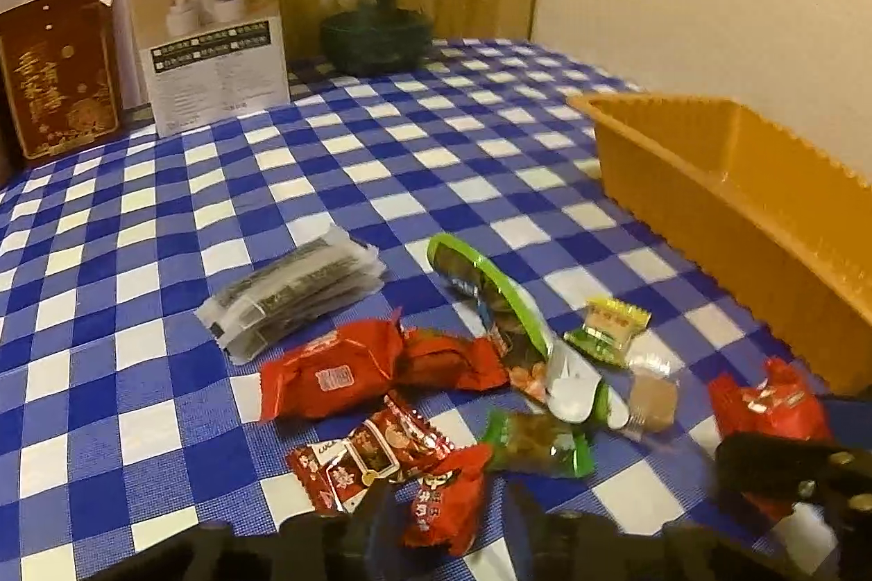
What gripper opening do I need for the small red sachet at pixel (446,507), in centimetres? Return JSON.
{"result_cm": 2.2}
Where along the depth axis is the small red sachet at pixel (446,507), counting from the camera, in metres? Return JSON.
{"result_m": 0.165}
